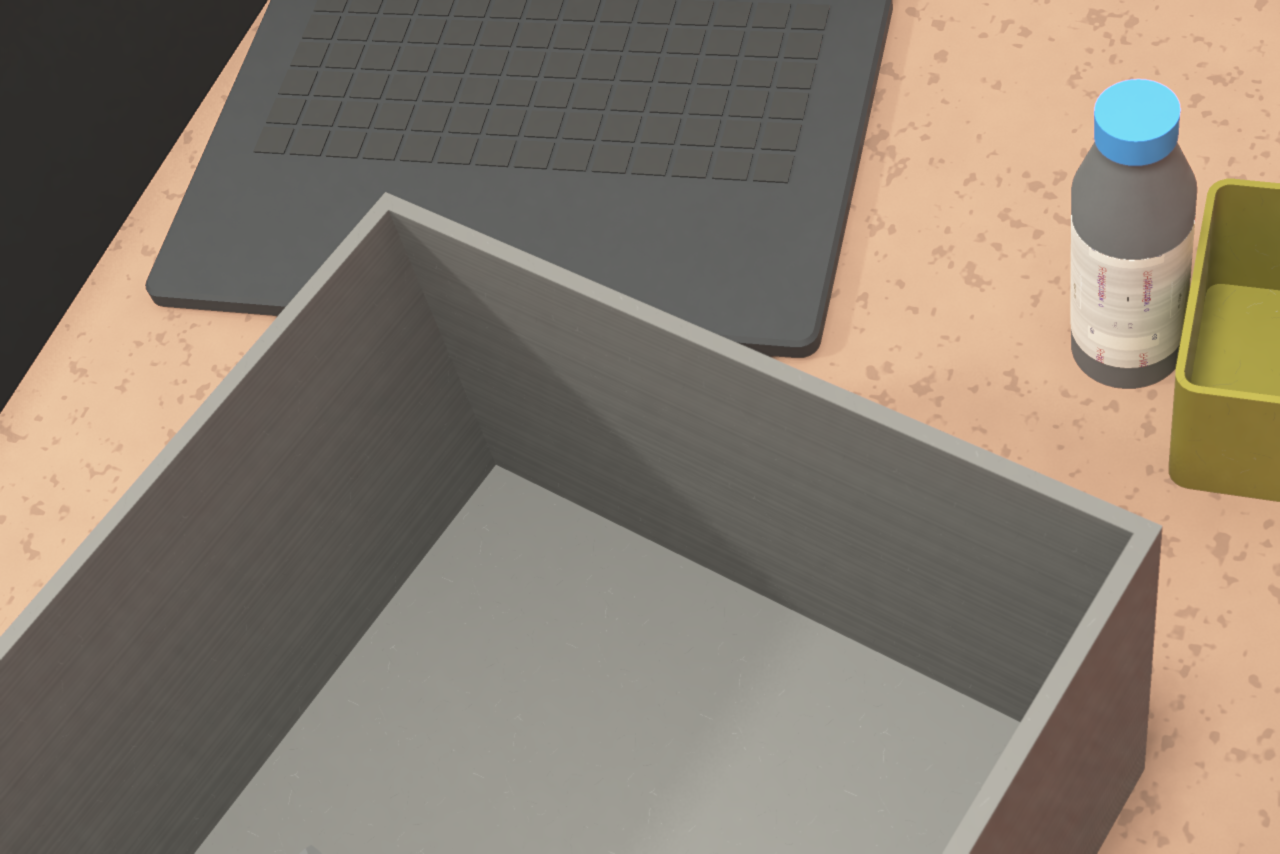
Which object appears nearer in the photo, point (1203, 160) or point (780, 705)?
point (780, 705)

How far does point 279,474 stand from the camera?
72.4 centimetres

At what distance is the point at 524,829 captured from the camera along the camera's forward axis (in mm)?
756

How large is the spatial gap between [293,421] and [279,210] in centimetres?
25.2

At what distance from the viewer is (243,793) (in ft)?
2.575

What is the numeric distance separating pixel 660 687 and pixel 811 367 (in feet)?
0.530

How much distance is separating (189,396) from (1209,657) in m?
0.455

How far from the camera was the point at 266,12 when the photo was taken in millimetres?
1026

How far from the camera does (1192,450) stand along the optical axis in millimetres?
769

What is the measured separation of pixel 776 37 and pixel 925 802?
390mm

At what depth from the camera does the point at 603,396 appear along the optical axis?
0.735 m

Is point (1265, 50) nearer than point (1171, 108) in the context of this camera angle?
No

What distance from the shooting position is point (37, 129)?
1.069 meters

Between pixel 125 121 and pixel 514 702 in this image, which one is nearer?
pixel 514 702

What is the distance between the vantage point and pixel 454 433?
814 mm

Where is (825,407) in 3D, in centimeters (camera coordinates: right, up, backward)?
(5.9, 0.6, -64.2)

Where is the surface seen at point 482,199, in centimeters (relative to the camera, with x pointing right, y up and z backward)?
(-7.3, 10.5, -92.7)
